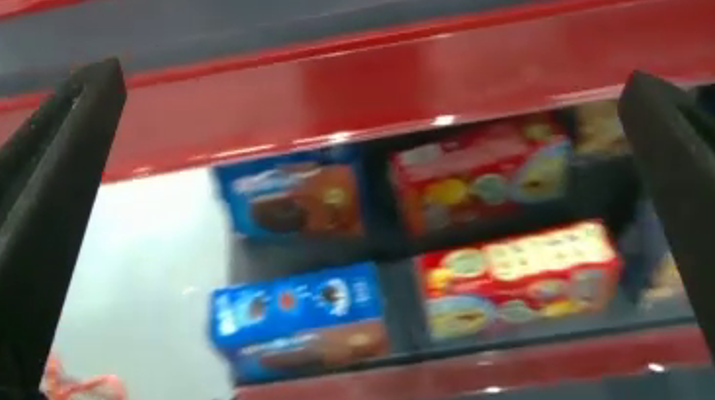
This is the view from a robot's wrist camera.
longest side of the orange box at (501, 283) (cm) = 15.5
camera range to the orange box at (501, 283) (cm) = 49.6
